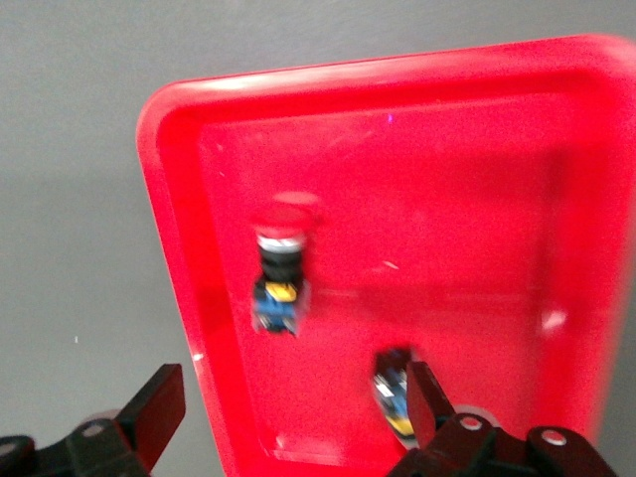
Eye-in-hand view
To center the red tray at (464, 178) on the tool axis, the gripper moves 93 mm to the right and 94 mm up.
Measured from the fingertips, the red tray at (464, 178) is 148 mm away.
